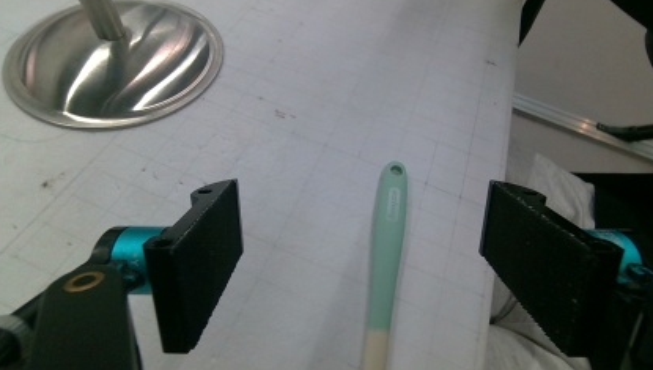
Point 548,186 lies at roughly 324 millimetres from the camera.
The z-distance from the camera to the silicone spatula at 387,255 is 194 millimetres.
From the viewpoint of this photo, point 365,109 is 256 millimetres away.
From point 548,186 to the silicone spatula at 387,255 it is 223 millimetres.
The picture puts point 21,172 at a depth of 197 millimetres.
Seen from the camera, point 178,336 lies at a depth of 72 millimetres.
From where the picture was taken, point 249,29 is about 291 millimetres away.
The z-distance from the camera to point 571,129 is 1302 millimetres.
